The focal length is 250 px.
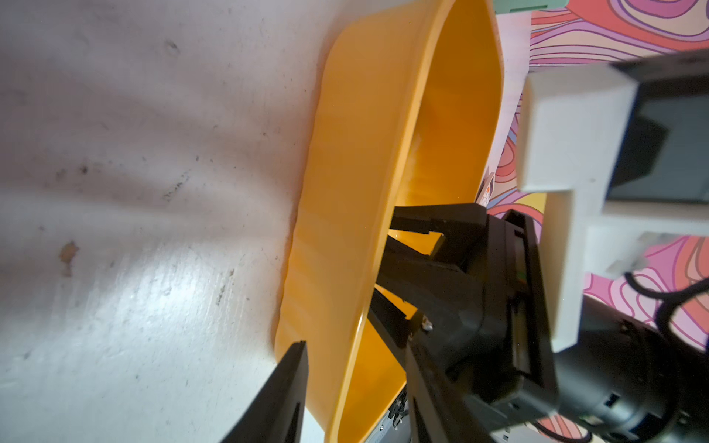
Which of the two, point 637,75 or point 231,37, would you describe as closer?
point 637,75

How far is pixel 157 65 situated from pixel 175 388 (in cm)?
12.9

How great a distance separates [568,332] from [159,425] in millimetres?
187

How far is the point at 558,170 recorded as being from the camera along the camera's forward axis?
0.079 metres

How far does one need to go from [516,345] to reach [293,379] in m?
0.092

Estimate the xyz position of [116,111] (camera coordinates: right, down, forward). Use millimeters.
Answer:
(-73, -31, 76)

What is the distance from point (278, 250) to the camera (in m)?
0.143

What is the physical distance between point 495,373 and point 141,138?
0.161 m

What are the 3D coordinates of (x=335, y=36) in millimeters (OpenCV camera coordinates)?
(-11, -90, 131)

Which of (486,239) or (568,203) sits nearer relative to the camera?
(568,203)

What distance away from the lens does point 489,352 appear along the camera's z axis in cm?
11.1

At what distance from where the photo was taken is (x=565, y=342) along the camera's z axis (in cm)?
10.5

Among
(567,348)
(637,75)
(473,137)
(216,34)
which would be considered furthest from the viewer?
(473,137)

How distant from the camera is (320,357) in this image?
0.400 feet

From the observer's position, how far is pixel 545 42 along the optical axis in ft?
1.972

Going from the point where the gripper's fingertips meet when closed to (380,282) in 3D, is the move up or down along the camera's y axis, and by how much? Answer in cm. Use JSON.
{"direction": "up", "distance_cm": 1.8}

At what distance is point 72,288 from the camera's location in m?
0.079

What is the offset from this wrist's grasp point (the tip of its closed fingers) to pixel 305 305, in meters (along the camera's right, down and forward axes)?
(-0.027, -0.007, 0.037)

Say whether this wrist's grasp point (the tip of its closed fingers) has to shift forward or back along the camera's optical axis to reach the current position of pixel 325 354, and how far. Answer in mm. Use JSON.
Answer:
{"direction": "forward", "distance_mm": 24}

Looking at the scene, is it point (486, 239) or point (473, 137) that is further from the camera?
point (473, 137)

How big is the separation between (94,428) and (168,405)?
25 mm

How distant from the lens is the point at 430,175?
24.8cm

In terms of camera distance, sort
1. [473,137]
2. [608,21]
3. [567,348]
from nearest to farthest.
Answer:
[567,348]
[473,137]
[608,21]

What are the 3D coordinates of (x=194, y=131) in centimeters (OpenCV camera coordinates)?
(-6.1, -3.0, 9.3)

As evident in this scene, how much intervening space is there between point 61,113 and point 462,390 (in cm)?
17.1

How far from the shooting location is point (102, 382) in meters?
0.093

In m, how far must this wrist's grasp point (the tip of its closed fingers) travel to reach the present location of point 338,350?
0.020
